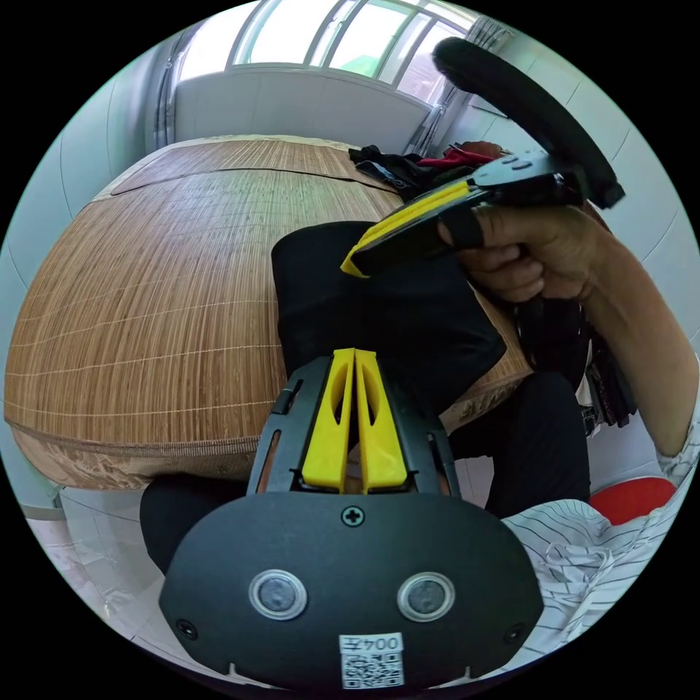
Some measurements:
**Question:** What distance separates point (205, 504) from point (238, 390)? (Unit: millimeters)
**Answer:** The distance is about 142 millimeters.

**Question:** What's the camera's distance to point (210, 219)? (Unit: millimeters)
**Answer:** Around 315 millimeters.

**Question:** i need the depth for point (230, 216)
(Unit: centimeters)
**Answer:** About 33.5 centimeters from the camera.

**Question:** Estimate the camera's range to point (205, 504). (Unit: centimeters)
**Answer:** It's roughly 15.7 centimeters from the lens.

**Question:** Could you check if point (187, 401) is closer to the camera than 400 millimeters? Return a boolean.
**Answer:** True

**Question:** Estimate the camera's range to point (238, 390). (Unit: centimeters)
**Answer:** I'd estimate 20.8 centimeters.

